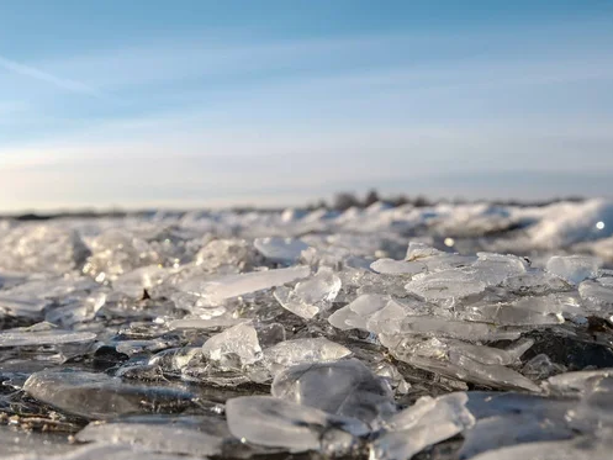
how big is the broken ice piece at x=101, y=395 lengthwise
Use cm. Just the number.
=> 12
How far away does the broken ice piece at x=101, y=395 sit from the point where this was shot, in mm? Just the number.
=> 730
